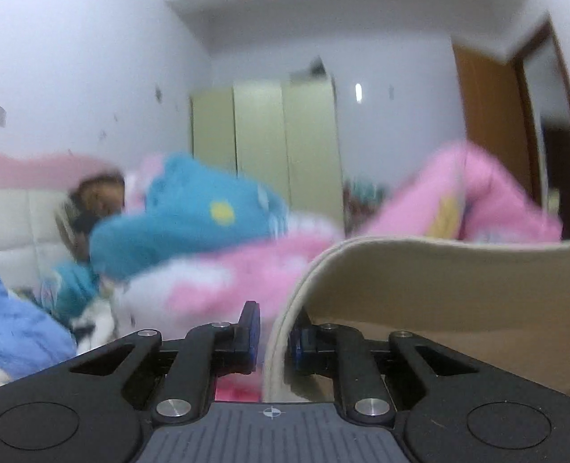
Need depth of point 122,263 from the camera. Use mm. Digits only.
648
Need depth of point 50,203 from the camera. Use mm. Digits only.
976
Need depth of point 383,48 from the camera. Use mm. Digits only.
2245
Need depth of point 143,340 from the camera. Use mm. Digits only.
85
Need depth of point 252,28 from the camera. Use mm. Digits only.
2421
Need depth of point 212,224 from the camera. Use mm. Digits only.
713
